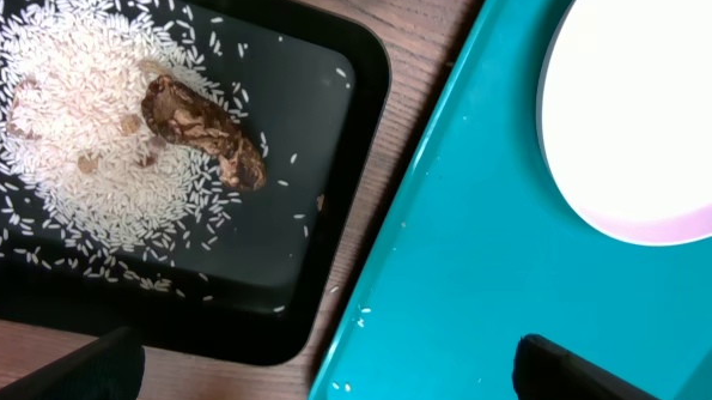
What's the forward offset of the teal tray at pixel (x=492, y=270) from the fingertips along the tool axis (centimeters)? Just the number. 14
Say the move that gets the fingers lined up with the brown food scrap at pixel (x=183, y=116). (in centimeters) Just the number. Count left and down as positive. (7, -3)
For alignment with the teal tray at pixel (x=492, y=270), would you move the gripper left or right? right
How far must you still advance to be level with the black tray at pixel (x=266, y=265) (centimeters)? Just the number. 13
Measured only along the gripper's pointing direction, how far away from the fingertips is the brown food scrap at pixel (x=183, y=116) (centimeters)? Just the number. 12
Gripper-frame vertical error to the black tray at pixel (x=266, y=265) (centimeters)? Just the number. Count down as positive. 6
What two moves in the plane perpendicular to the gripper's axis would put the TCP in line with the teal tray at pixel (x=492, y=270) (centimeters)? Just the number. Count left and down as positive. (-11, 8)
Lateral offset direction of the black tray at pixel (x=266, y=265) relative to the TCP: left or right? left
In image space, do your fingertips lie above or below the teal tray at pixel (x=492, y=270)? below
